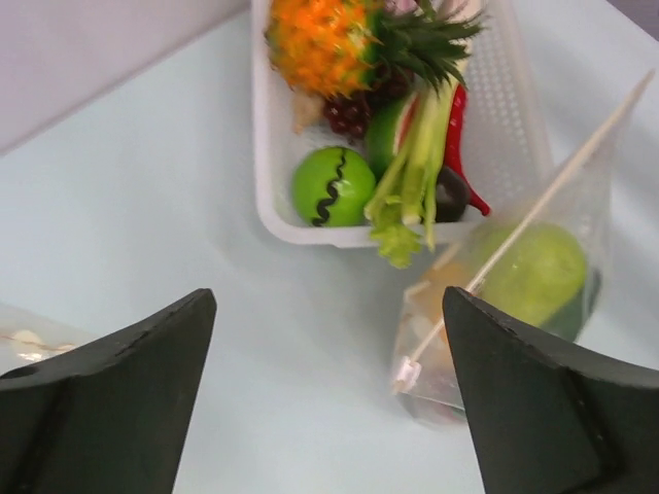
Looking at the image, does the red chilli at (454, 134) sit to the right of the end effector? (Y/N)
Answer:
Y
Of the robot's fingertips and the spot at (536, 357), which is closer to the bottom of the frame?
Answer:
the spot at (536, 357)
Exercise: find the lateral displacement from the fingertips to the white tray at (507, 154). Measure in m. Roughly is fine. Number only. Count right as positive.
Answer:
0.18
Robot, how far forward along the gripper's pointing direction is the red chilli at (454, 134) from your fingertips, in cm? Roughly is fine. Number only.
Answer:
30
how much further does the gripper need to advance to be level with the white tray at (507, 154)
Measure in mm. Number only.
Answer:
243
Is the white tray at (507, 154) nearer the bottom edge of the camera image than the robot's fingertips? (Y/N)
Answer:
N
